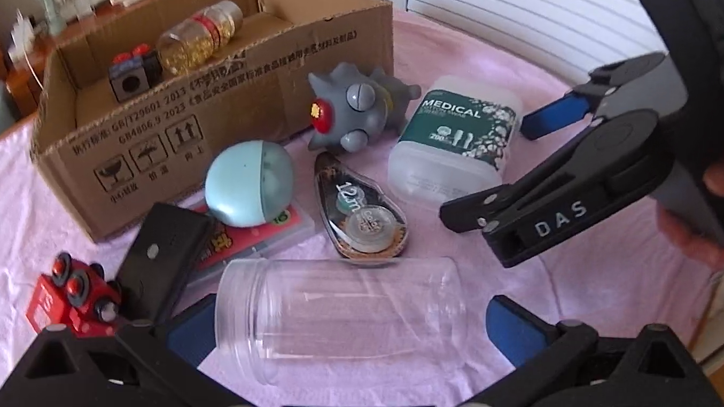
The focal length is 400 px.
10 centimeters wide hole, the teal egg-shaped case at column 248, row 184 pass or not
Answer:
yep
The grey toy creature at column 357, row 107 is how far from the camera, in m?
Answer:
0.224
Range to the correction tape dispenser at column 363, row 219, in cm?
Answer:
20.8
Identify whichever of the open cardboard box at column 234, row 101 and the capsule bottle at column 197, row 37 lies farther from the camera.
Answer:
capsule bottle
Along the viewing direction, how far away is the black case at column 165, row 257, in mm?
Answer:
182
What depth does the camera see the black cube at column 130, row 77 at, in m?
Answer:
0.297
